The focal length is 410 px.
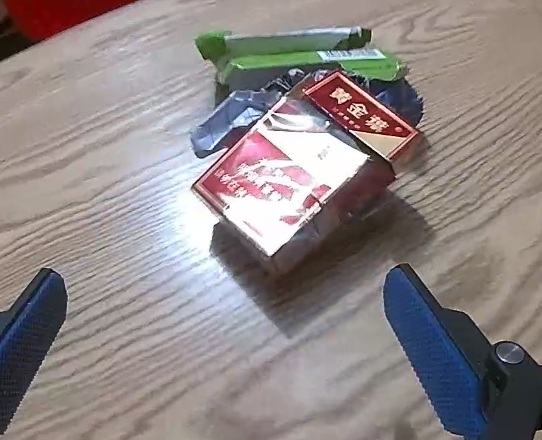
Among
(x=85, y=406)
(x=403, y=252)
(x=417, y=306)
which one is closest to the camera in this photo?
(x=417, y=306)

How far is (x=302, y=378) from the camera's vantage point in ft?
0.531

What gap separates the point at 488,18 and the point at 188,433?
39.7 centimetres

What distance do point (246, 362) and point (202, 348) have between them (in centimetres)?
2.0

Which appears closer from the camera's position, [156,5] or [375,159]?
[375,159]

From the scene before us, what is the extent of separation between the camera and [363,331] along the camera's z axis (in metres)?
0.172

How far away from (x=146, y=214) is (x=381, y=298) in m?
0.127

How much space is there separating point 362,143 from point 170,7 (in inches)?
10.78

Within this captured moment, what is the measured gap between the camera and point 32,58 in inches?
12.29

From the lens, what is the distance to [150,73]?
28.3 cm

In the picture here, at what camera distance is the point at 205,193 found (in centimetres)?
17.8

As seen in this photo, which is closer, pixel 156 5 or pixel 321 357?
pixel 321 357

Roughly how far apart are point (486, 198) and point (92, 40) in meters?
0.343

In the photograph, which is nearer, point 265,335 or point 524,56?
point 265,335

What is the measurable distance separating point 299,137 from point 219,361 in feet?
0.338

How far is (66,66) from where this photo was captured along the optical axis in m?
0.300

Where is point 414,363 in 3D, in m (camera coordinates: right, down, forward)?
(0.039, 0.039, 0.100)

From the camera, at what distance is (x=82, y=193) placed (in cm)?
22.1

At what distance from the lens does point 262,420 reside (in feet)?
0.501

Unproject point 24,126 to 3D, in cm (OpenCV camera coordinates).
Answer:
(-18.3, -6.5, 25.9)

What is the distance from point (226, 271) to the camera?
0.191m

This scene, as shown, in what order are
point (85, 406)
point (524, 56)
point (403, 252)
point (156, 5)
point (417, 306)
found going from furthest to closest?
1. point (156, 5)
2. point (524, 56)
3. point (403, 252)
4. point (85, 406)
5. point (417, 306)

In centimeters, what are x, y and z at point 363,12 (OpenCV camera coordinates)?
(8.6, -17.8, 31.9)
